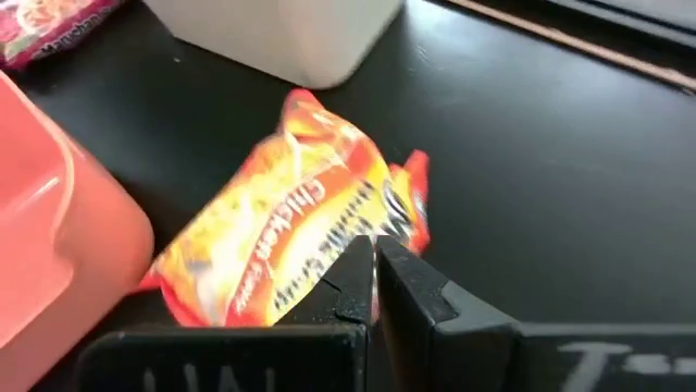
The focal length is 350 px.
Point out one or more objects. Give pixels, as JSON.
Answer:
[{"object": "orange packet", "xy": [294, 228]}]

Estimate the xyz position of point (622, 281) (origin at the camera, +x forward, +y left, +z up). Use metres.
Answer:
(0.165, -0.131, -0.041)

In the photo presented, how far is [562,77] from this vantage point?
22.2 centimetres

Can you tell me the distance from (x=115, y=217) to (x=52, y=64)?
0.790ft

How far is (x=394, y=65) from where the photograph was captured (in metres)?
0.247

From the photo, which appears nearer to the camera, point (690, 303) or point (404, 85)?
point (690, 303)

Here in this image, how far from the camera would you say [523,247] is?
0.179 meters

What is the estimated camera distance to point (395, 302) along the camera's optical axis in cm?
8.3

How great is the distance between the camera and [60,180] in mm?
241

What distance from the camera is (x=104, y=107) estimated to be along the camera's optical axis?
275 mm

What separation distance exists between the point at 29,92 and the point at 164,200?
0.628 ft

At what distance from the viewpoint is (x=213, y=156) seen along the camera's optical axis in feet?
0.776

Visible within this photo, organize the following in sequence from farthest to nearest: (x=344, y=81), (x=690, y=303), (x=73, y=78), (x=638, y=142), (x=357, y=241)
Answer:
(x=73, y=78)
(x=344, y=81)
(x=638, y=142)
(x=690, y=303)
(x=357, y=241)

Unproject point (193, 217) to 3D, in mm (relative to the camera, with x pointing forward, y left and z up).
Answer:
(217, 93, -14)

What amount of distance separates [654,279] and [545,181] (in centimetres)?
6.5

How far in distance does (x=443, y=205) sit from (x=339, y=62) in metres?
0.113

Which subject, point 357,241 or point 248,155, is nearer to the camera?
point 357,241

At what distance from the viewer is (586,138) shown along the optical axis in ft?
0.658
